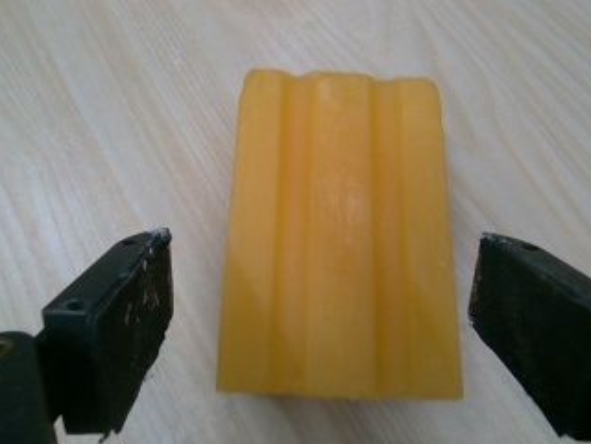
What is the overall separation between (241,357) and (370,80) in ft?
0.33

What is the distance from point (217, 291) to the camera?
0.498 feet

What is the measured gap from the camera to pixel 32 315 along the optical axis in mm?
145

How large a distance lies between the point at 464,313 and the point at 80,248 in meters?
0.15

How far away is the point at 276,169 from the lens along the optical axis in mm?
131

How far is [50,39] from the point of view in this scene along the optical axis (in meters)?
0.18

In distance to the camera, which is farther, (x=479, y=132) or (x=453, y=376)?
(x=479, y=132)

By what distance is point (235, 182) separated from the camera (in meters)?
0.13

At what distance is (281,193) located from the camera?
0.424 feet

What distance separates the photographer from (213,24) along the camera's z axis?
0.603ft

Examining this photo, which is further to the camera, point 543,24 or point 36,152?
point 543,24

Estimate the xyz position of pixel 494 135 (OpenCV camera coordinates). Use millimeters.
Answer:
(86, -38, 177)

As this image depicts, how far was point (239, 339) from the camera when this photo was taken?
0.12 meters

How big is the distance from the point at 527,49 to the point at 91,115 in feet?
0.66

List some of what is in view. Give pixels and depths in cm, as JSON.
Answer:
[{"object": "orange block", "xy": [340, 237], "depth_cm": 12.6}]

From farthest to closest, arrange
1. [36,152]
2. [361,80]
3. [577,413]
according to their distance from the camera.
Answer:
[36,152], [361,80], [577,413]

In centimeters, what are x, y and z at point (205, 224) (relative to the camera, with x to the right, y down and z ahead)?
(-3.6, 0.1, 15.9)
